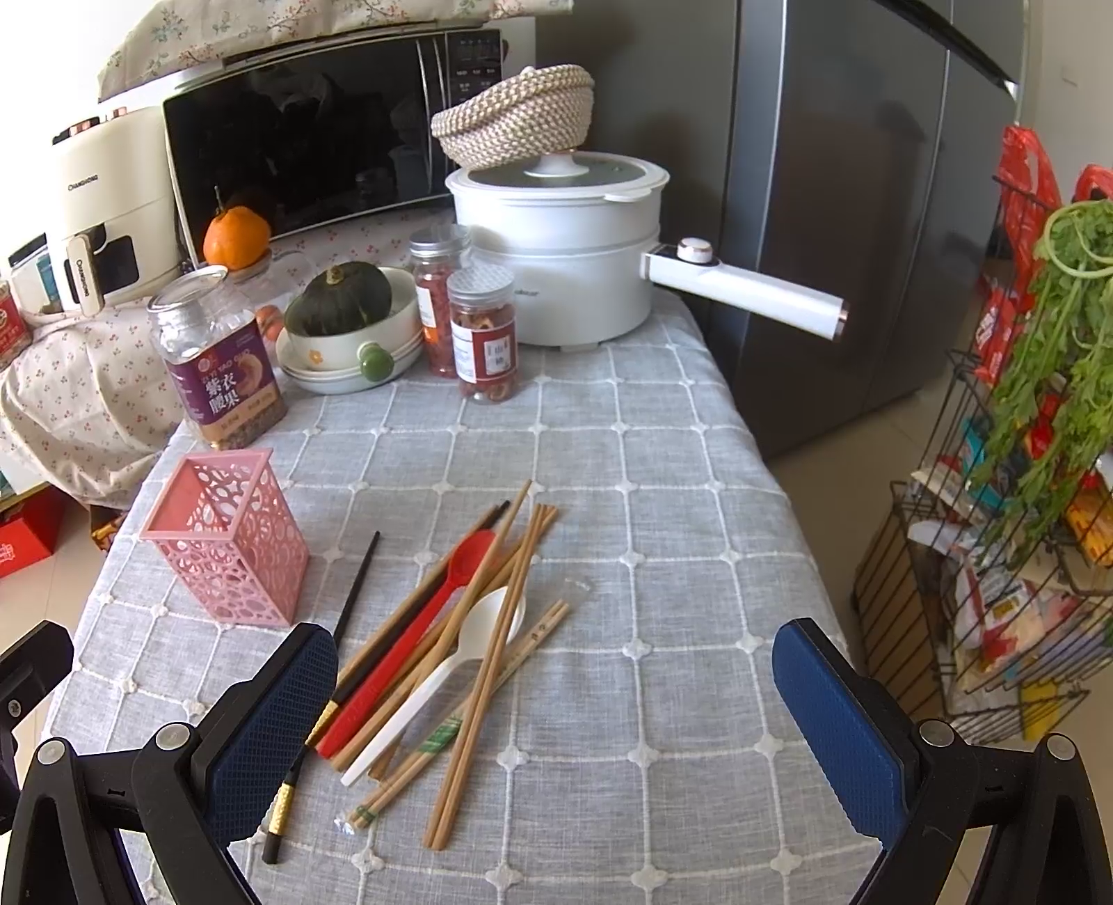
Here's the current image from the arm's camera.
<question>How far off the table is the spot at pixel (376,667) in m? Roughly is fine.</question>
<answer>0.00</answer>
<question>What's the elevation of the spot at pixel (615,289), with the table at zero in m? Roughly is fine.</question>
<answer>0.08</answer>
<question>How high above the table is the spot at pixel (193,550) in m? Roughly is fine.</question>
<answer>0.08</answer>
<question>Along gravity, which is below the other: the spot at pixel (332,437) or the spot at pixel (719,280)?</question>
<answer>spot at pixel (332,437)</answer>
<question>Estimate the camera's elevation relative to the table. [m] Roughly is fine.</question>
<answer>0.29</answer>
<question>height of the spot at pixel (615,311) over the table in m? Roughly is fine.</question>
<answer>0.05</answer>
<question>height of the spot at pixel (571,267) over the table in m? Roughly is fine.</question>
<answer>0.11</answer>
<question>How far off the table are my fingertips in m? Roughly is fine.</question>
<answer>0.17</answer>
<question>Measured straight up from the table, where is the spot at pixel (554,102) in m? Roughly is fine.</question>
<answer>0.27</answer>
